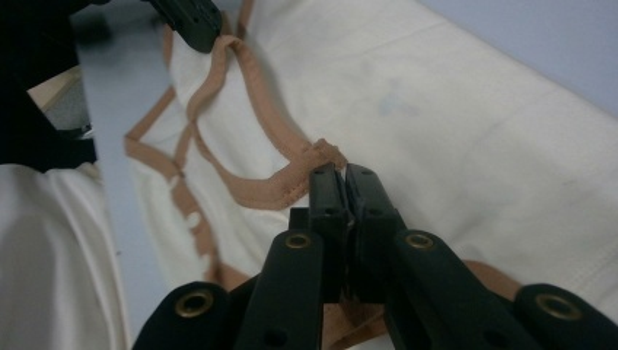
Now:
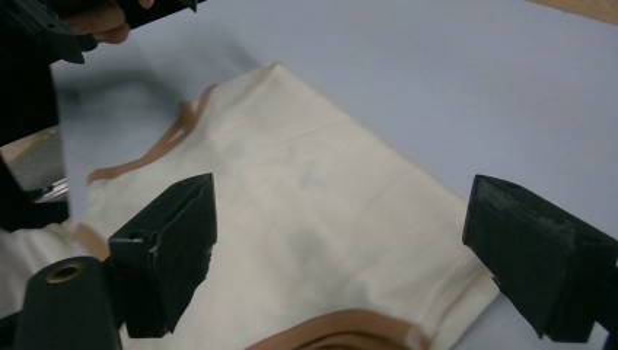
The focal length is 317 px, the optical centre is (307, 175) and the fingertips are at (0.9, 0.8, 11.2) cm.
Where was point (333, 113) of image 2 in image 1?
[421, 15]
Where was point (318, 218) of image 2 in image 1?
[408, 154]
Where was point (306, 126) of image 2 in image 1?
[384, 33]
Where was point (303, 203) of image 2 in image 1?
[387, 134]
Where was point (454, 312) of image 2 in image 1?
out of view
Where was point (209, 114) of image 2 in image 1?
[254, 23]
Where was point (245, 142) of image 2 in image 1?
[304, 56]
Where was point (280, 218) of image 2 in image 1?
[357, 153]
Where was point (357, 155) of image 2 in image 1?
[461, 71]
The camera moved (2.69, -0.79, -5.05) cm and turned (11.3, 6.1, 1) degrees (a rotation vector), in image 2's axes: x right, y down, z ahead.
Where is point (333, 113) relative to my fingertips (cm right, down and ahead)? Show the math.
In image 1: (421, 15)
Lens distortion: small
Corrected for the turn = (421, 15) rotated by (-11.3, -6.1, -1) degrees = (375, 89)
Disparity in x = 375 - 333 = 42 px
Pixels from centre = 375 - 307 = 68 px
Depth = (focal length * move right - pixels from centre * move ahead) / disparity = (317 * 2.69 - 68 * (-5.05)) / 42 = (852.73 - (-343.4)) / 42 = 1196.13 / 42 = 28.5 cm
Right of the camera = (x - centre x) * depth / focal length = (333 - 307) * 28.5 / 317 = 2.3 cm
Down from the camera = (y - centre y) * depth / focal length = (113 - 175) * 28.5 / 317 = -5.6 cm
Offset = (right, down, depth) - fingertips = (2.3, -5.6, 28.5) - (0.9, 0.8, 11.2) = (1.4, -6.4, 17.3) cm
Would closing now pinch that exact spot? no
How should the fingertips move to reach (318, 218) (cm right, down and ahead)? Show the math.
In image 1: (408, 154)
Lens distortion: small
Corrected for the turn = (408, 154) rotated by (-11.3, -6.1, -1) degrees = (372, 215)
Disparity in x = 372 - 318 = 54 px
Pixels from centre = 372 - 307 = 65 px
Depth = (focal length * move right - pixels from centre * move ahead) / disparity = (317 * 2.69 - 65 * (-5.05)) / 54 = (852.73 - (-328.25)) / 54 = 1180.98 / 54 = 21.9 cm
Right of the camera = (x - centre x) * depth / focal length = (318 - 307) * 21.9 / 317 = 0.8 cm
Down from the camera = (y - centre y) * depth / focal length = (218 - 175) * 21.9 / 317 = 3.0 cm
Offset = (right, down, depth) - fingertips = (0.8, 3.0, 21.9) - (0.9, 0.8, 11.2) = (-0.1, 2.2, 10.7) cm
Would closing now pinch that exact spot? no
